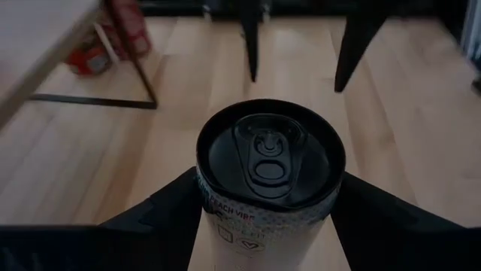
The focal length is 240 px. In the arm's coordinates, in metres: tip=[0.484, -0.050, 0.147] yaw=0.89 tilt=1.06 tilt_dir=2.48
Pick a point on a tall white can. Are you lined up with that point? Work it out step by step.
Tall white can: pixel (268, 177)
Where the gripper would land if lowered vertically: (264, 180)
Offset right in the picture ~ 0.000 m
Offset up in the picture ~ -0.014 m
Picture right, in the arm's axes = (cos(yaw), sin(yaw)) = (cos(0.89), sin(0.89)) = (0.629, 0.777)
Picture up, in the arm's axes = (-sin(yaw), cos(yaw)) = (-0.777, 0.629)
Move = offset right * picture right + offset up * picture up = 0.000 * (0.629, 0.777) + (-0.014) * (-0.777, 0.629) = (0.011, -0.009) m
New position = tip + move = (0.484, -0.050) + (0.011, -0.009) = (0.495, -0.059) m
Length of the move = sqrt(0.011**2 + (-0.009)**2) = 0.014 m
Lined up (within 0.02 m)? 0.014 < 0.02, so yes
